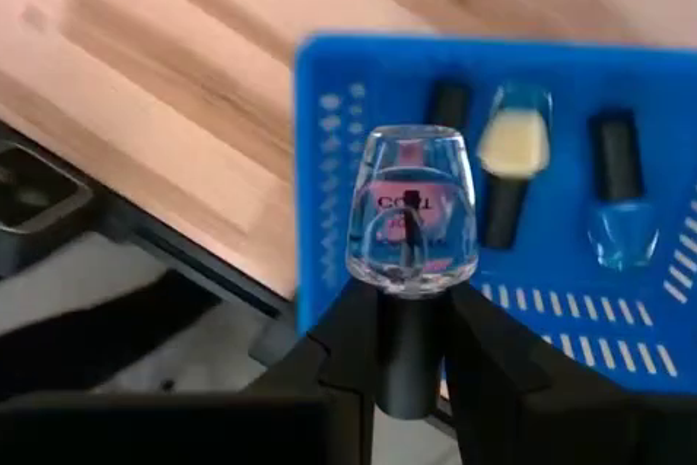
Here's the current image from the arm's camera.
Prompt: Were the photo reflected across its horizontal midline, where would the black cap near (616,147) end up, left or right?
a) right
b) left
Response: a) right

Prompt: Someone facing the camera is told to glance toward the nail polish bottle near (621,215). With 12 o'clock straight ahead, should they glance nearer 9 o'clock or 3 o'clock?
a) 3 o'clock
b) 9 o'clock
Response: b) 9 o'clock

